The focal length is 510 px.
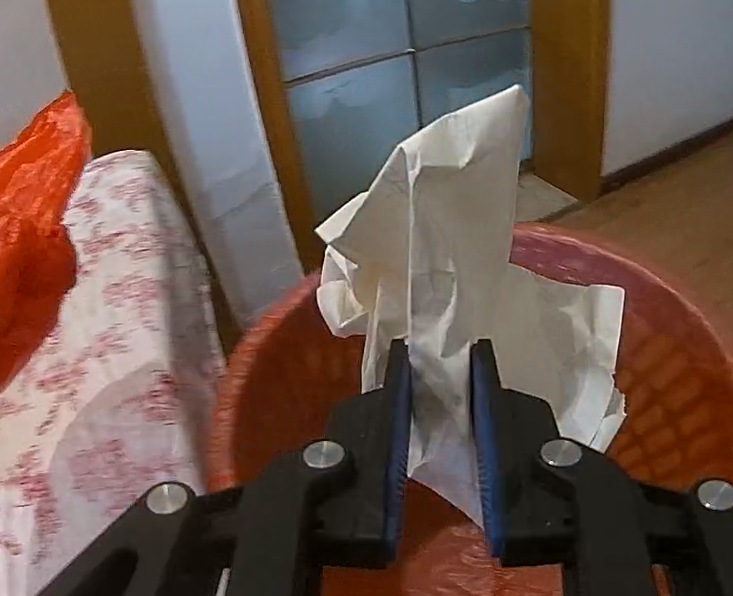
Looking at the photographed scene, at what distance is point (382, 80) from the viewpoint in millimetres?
1396

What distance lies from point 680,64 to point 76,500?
2036 mm

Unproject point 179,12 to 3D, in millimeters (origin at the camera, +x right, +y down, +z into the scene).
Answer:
(-376, -520, 820)

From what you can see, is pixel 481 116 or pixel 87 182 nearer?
pixel 481 116

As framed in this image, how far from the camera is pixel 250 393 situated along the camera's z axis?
0.898 ft

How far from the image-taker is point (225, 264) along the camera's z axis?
1175mm

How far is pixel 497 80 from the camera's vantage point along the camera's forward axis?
155.3cm

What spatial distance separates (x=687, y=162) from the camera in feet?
5.654

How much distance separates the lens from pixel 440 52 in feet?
4.644

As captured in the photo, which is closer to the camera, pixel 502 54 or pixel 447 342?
pixel 447 342

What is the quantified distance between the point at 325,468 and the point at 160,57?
99.5 centimetres

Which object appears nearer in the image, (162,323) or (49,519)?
(49,519)

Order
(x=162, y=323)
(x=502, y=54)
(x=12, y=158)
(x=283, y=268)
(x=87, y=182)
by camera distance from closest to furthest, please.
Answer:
1. (x=12, y=158)
2. (x=162, y=323)
3. (x=87, y=182)
4. (x=283, y=268)
5. (x=502, y=54)

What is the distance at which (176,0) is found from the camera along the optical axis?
0.804 meters

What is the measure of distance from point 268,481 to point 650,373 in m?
0.292

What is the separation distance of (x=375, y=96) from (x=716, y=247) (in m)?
1.173

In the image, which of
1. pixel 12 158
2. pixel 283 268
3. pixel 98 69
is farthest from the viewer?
pixel 283 268

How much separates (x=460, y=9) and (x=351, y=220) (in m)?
1.514

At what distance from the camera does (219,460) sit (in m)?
0.233

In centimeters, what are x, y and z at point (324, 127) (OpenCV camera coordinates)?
(-12.8, -48.2, 141.2)

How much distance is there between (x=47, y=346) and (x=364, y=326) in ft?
0.925

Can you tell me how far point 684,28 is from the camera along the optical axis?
1.382 m

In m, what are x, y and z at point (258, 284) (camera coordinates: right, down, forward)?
(-0.266, -0.029, 1.244)
